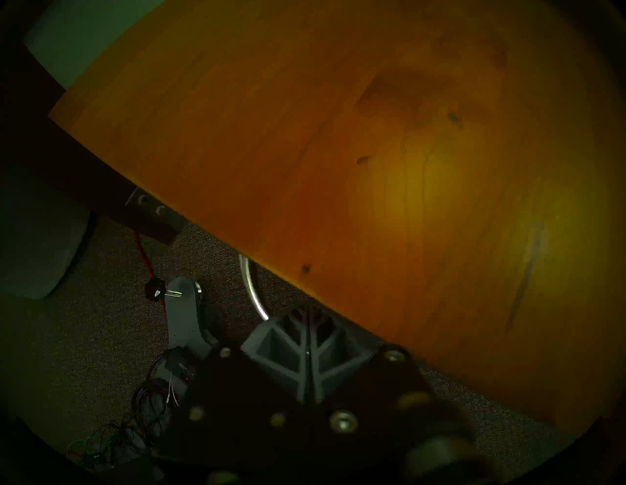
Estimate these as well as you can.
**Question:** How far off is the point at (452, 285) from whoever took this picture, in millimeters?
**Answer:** around 62mm

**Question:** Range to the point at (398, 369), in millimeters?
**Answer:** around 65mm

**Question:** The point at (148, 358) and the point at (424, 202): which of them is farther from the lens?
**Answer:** the point at (148, 358)

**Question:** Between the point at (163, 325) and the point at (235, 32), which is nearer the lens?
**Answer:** the point at (235, 32)

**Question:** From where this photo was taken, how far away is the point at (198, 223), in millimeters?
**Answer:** around 81mm

